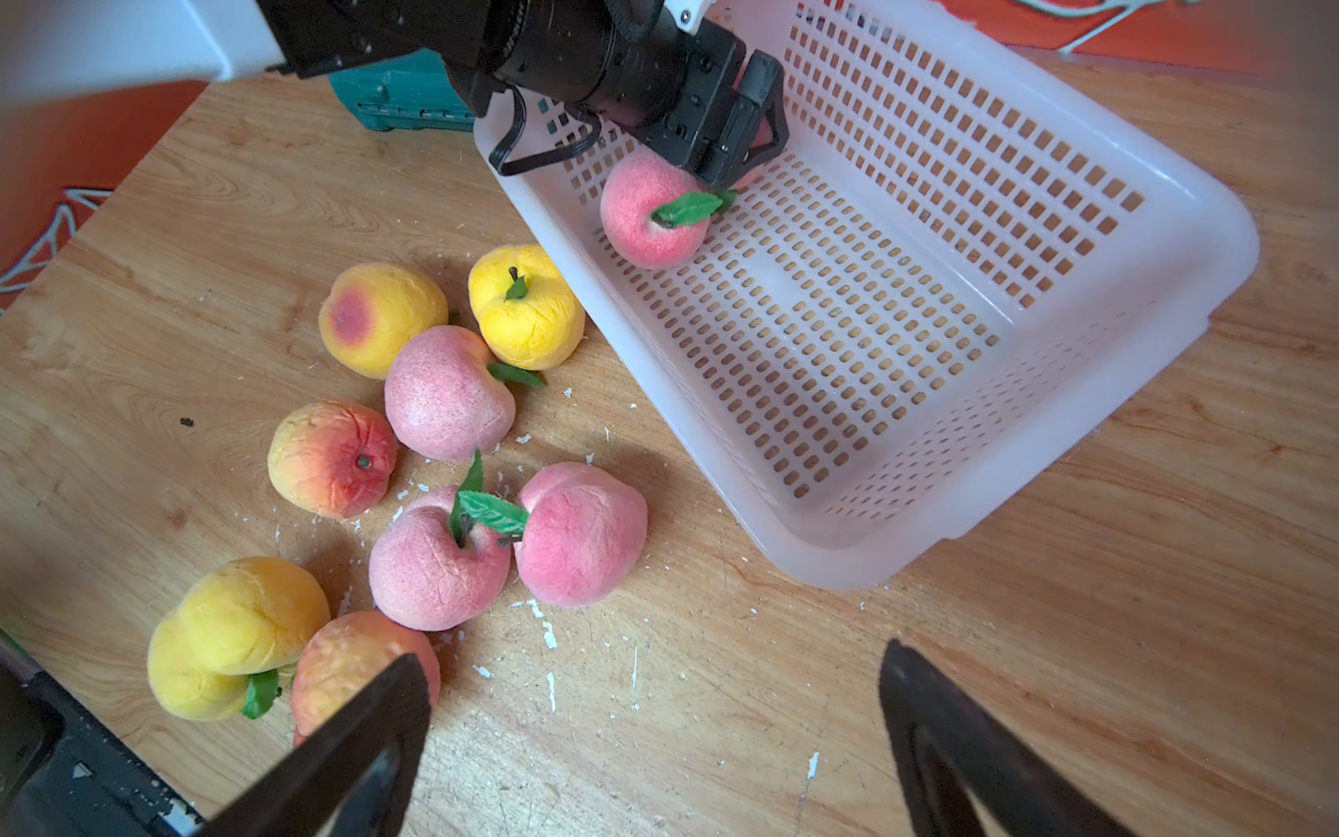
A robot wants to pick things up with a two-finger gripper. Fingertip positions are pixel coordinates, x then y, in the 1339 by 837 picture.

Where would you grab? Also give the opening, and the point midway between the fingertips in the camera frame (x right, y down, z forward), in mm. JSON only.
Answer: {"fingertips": [[452, 472], [484, 628]], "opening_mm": 88, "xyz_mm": [-109, 73, 271]}

